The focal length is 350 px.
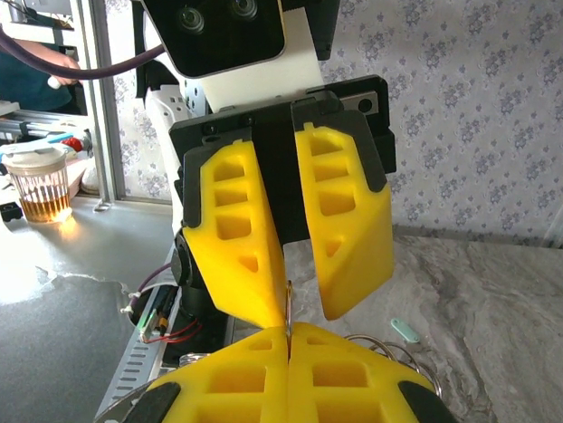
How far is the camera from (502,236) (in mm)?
834

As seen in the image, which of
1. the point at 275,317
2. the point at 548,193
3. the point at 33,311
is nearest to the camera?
the point at 275,317

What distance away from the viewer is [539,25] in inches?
24.18

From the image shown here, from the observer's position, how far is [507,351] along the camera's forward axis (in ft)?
1.641

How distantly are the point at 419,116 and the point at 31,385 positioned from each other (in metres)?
0.730

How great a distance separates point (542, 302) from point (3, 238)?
93.6cm

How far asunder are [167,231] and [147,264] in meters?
0.104

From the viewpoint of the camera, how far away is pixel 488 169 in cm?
74.8

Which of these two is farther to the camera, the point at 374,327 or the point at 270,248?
the point at 374,327

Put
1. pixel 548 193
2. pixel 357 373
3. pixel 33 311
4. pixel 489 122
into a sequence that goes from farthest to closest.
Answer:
pixel 548 193, pixel 489 122, pixel 33 311, pixel 357 373

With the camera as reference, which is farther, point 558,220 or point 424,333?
point 558,220

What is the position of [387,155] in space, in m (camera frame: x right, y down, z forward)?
(0.048, -0.025, 0.159)

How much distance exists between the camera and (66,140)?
92.4 cm

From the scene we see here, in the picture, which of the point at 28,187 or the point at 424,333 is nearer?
the point at 424,333

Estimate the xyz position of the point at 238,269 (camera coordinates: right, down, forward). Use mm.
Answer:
(-12, 16, 97)

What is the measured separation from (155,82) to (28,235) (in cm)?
38.0

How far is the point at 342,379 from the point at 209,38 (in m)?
0.116

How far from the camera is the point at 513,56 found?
0.638m

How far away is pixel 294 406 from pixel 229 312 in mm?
55

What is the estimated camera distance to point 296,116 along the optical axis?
133 millimetres

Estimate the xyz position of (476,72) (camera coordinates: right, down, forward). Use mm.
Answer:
(366, -260, 652)

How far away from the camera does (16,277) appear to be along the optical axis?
20.59 inches

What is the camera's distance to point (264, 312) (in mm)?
94
